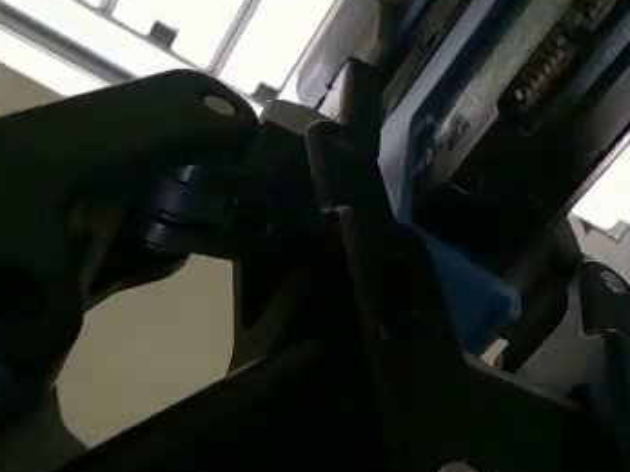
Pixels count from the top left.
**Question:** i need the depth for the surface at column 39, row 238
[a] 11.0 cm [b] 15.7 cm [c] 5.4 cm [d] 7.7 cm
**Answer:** d

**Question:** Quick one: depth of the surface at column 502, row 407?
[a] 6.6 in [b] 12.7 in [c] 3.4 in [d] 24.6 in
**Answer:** c

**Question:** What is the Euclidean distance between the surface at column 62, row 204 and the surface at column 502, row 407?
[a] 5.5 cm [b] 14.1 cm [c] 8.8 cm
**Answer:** a

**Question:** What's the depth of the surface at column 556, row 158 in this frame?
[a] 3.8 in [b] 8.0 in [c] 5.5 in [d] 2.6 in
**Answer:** a

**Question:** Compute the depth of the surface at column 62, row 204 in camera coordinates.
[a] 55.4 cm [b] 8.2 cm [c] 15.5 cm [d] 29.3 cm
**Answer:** b

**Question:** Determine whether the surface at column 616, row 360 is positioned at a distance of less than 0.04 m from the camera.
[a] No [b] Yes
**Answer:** a

